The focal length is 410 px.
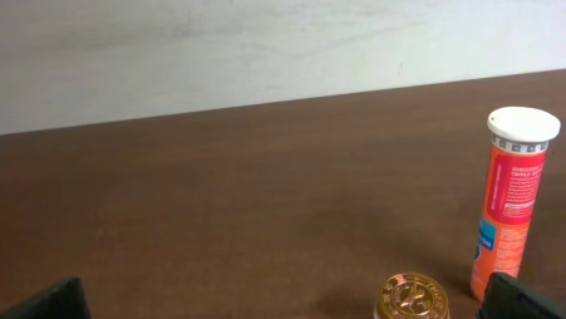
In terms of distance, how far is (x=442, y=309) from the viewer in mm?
219

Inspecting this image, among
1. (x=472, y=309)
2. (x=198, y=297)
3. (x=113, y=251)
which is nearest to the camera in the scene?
(x=472, y=309)

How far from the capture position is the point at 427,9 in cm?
56.5

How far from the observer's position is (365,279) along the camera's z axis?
31.2cm

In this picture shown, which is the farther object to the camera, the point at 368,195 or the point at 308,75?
the point at 308,75

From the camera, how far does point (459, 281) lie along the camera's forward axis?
29.7 centimetres

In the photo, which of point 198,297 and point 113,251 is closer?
point 198,297

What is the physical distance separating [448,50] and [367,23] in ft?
0.426

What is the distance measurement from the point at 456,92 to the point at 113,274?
497 mm

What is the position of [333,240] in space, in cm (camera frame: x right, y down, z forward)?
(4.4, 7.0, 35.4)

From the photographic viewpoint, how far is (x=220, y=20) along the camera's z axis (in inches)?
22.94

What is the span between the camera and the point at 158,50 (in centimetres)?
60.8

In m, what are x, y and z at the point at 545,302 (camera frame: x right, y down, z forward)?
(0.051, 0.028, 0.078)

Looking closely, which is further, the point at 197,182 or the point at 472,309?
the point at 197,182

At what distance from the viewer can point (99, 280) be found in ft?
1.157

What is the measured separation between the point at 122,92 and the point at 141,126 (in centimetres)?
6.6

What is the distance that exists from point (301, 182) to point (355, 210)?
0.245 ft

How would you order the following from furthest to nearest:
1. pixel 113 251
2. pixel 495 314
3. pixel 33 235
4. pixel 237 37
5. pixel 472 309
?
pixel 237 37, pixel 33 235, pixel 113 251, pixel 472 309, pixel 495 314

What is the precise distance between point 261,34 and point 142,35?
0.576 ft

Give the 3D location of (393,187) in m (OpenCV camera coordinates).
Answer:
(0.110, 0.028, 0.406)

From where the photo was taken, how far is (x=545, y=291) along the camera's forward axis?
0.279m

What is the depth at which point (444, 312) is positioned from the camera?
0.218 metres

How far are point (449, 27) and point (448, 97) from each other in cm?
10.3
